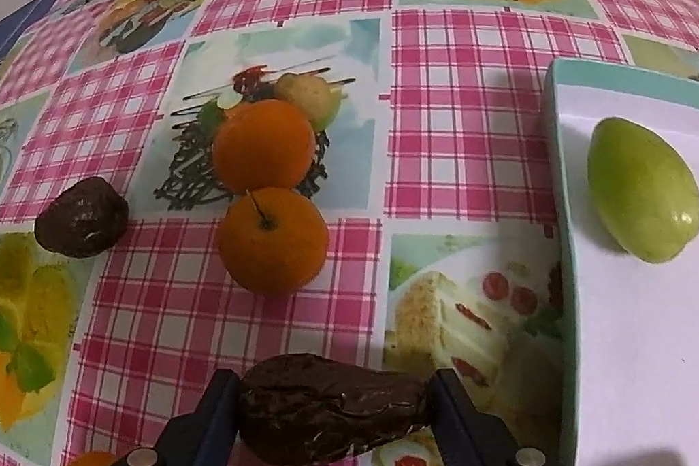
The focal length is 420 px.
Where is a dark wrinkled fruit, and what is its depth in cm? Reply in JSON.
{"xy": [312, 410], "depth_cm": 9.8}
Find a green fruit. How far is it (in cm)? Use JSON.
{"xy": [644, 195], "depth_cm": 10.0}
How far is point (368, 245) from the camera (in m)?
0.149
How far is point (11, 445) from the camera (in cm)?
14.6
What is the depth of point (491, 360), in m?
0.126
